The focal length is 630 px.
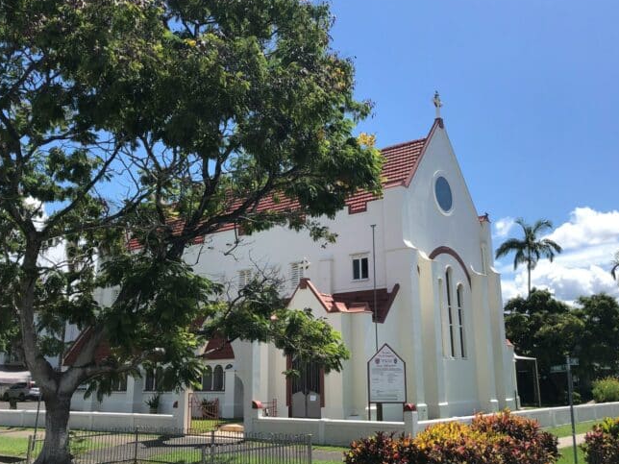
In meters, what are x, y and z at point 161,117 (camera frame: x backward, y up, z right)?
(-12.09, 2.21, -2.85)

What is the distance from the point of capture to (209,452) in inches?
561

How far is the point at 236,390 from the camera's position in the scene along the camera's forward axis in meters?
30.8

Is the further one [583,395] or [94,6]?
[583,395]

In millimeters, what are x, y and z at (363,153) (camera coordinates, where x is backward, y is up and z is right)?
(-14396, 1806, 1241)

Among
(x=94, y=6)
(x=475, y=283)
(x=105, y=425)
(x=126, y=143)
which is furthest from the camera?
(x=475, y=283)

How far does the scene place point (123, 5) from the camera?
37.0 ft

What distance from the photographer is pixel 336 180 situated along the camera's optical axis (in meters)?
14.3

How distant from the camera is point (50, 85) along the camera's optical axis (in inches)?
499

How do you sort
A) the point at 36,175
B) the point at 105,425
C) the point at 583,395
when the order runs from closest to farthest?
the point at 36,175 < the point at 105,425 < the point at 583,395

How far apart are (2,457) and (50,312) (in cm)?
527

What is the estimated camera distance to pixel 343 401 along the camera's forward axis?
25604 millimetres

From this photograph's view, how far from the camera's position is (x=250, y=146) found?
1258 centimetres

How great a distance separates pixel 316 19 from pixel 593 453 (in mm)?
11288

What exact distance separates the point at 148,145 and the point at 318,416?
1613 cm

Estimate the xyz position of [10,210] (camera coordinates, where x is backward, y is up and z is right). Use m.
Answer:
(-13.62, 0.46, -6.47)

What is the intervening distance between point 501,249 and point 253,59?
155 feet

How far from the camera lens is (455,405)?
29.3 m

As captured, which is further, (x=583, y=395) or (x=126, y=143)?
(x=583, y=395)

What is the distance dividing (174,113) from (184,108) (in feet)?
1.22

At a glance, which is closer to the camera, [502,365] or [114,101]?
[114,101]

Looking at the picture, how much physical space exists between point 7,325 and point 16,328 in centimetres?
353

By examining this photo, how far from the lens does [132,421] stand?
24.2 m
